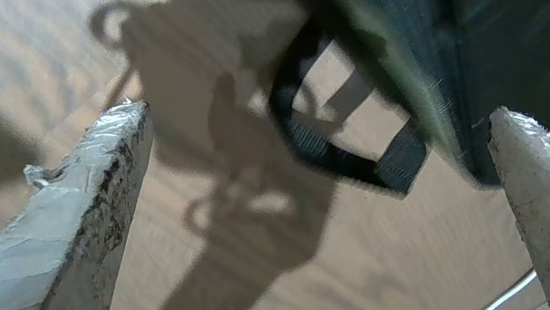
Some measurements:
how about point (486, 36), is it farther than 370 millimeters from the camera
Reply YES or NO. NO.
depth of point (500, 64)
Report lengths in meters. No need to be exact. 0.21 meters, roughly.
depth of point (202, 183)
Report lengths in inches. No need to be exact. Around 16 inches.
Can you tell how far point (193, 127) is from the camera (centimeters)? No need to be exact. Point (193, 127) sits about 37 centimeters away.
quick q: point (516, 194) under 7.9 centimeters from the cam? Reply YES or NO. NO.
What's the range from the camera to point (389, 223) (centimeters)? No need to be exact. Depth: 47 centimeters.
